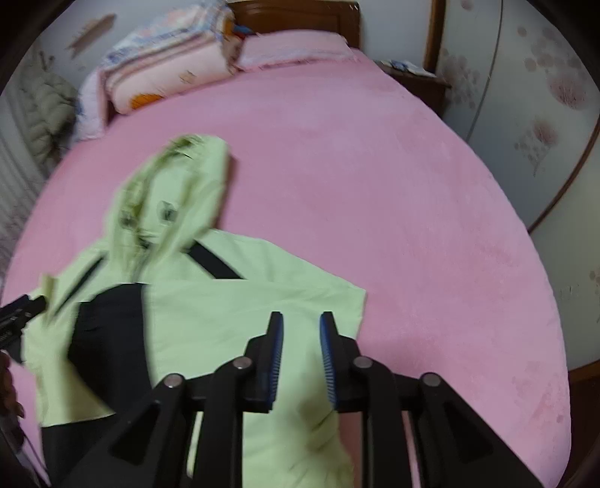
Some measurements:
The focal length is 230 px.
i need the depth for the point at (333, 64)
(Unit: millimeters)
Approx. 799 millimeters.
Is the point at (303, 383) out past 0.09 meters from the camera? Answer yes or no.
Yes.
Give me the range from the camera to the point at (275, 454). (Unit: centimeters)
Approx. 16 centimeters.
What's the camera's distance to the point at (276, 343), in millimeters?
Approx. 95 millimeters.
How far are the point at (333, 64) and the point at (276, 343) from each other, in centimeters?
Approx. 120 centimeters.
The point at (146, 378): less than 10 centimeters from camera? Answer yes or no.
No.
